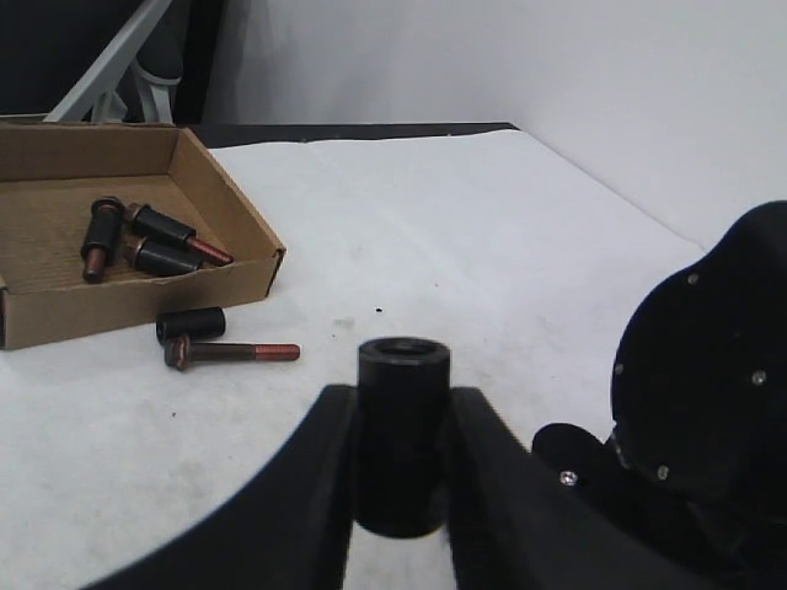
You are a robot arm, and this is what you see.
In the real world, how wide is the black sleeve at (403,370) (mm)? 15 mm or so.
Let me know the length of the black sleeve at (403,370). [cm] Estimated 3.6 cm.
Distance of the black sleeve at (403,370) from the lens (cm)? It's 10.6 cm away.
